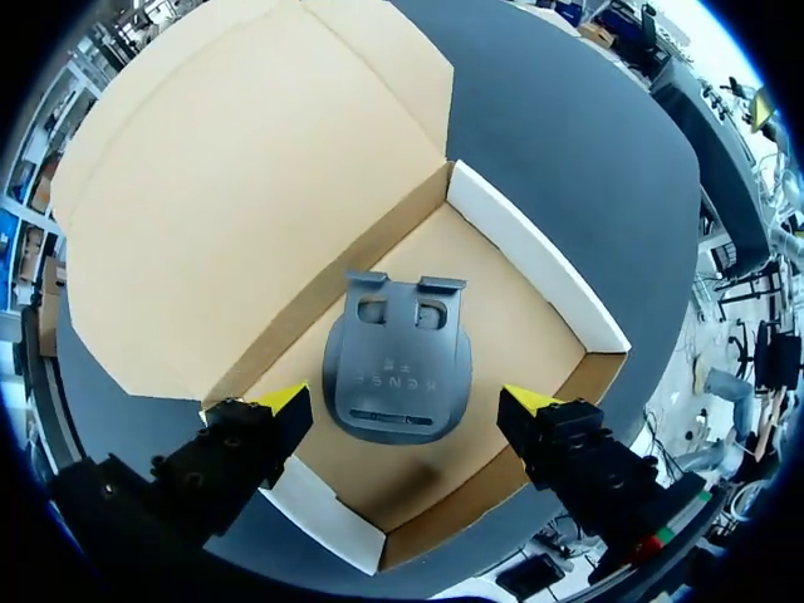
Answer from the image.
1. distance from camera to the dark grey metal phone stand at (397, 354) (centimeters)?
12.0 centimeters, roughly.
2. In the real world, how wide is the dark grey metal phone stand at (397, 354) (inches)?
Approximately 3.1 inches.
